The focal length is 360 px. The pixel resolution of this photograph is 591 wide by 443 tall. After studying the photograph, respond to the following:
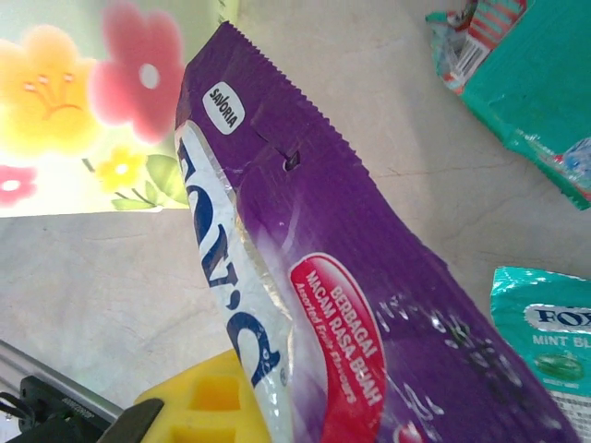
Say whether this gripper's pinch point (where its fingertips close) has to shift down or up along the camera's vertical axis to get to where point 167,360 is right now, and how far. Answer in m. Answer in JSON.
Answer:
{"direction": "down", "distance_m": 0.087}

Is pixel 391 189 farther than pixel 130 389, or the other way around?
pixel 130 389

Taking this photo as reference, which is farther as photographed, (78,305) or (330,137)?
(78,305)

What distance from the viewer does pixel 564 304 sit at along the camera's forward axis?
0.560 feet

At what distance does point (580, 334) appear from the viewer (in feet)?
0.531

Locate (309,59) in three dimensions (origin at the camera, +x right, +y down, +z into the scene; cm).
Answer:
(1.3, -11.0, 24.3)

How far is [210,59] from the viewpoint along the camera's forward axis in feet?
0.364

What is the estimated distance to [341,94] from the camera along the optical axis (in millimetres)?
235

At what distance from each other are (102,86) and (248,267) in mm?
129

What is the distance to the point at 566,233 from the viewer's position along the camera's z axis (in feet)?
0.609

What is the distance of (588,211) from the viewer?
0.594ft

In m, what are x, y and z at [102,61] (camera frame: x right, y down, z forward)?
(-0.079, -0.067, 0.150)

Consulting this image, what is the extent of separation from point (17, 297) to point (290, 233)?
19.36 inches

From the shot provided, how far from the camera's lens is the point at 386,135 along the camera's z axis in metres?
0.224

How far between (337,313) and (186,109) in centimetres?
7.7

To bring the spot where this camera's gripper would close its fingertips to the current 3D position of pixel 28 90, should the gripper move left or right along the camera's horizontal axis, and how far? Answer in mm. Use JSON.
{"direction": "left", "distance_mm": 96}

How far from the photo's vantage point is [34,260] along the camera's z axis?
1.327ft

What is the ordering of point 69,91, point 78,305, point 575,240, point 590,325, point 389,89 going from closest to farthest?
point 69,91, point 590,325, point 575,240, point 389,89, point 78,305

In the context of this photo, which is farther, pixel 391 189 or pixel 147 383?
pixel 147 383

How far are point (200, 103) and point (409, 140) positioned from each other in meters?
0.151

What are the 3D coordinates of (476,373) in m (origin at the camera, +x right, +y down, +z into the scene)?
(0.024, 0.020, 0.047)

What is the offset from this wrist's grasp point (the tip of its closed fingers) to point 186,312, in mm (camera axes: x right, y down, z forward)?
(-90, 41, 213)

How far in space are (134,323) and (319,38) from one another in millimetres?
289

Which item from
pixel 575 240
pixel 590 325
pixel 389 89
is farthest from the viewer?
pixel 389 89

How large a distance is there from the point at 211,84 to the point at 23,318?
0.459 metres

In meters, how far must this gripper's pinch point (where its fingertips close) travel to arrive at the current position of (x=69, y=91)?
0.134

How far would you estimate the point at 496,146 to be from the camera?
0.649ft
